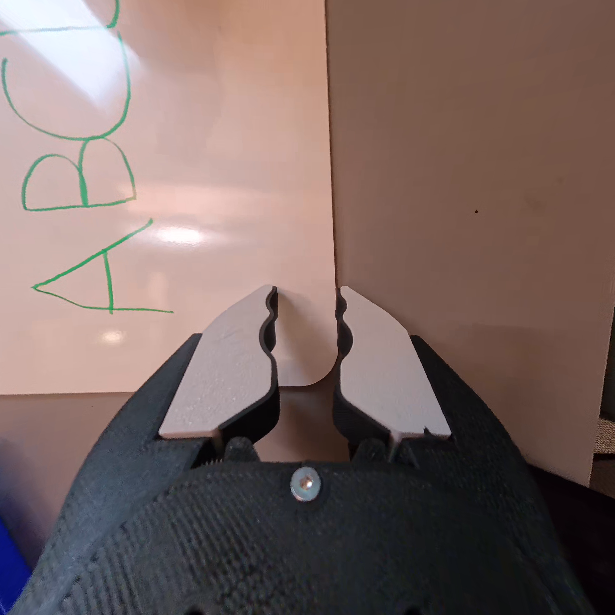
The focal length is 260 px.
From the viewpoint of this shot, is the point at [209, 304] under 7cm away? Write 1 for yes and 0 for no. 0
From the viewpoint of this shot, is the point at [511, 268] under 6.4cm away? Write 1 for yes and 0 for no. 0
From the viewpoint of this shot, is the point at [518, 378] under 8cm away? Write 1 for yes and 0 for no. 0
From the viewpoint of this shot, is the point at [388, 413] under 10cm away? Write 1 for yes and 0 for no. 1
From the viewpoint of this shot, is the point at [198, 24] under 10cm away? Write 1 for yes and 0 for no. 0
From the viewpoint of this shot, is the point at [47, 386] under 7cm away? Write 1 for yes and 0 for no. 0
